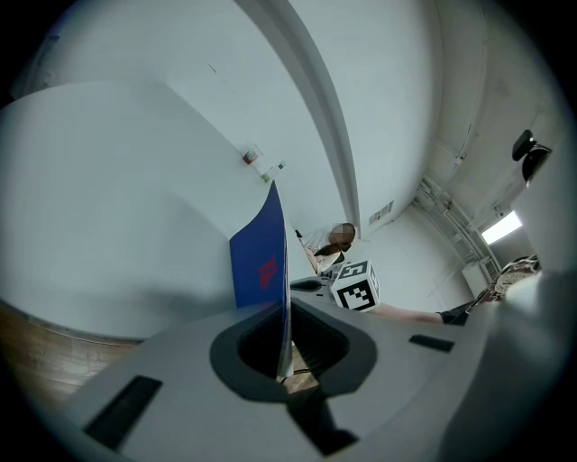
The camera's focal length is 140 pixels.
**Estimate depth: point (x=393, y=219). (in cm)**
About 275.6 cm from the camera.

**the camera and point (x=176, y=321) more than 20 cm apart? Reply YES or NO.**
NO

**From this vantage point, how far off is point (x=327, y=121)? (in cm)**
Depth: 85.3 cm.

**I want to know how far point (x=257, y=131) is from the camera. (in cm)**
Roughly 76.1 cm from the viewpoint.

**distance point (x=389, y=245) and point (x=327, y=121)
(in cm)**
About 289.2 cm, straight-line.

